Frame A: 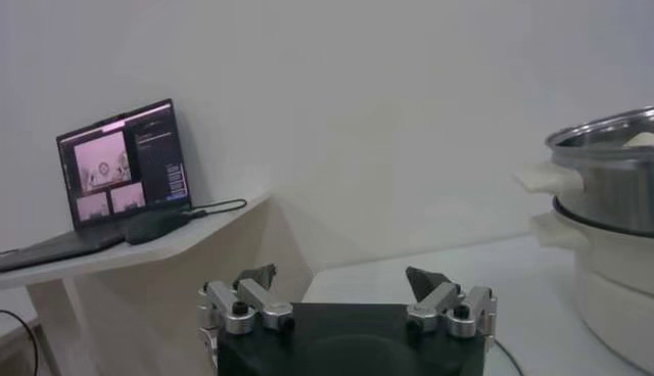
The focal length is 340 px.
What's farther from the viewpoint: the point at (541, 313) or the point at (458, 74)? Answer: point at (458, 74)
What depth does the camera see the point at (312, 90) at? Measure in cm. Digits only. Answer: 70.2
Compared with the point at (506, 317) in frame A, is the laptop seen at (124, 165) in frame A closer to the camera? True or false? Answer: false
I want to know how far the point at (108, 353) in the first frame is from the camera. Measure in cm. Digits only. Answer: 95.4
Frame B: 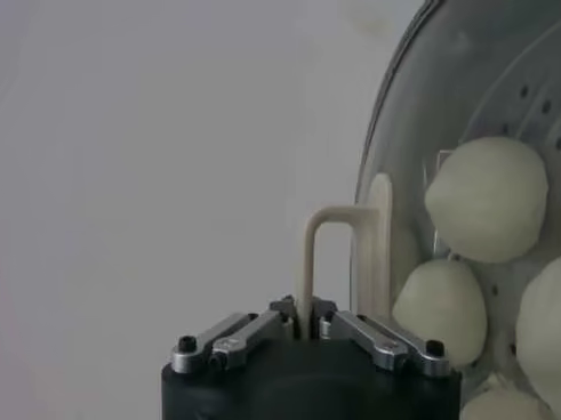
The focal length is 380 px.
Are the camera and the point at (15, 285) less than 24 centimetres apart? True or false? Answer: false
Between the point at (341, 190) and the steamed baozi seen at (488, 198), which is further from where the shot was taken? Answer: point at (341, 190)
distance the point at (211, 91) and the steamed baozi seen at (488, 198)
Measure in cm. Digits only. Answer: 40.5
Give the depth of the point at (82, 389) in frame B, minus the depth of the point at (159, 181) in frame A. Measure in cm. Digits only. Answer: -29.3
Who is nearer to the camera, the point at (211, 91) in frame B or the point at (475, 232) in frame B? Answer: point at (475, 232) in frame B
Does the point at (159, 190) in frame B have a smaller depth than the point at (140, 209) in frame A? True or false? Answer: true
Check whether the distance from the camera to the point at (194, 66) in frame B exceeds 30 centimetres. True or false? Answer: true
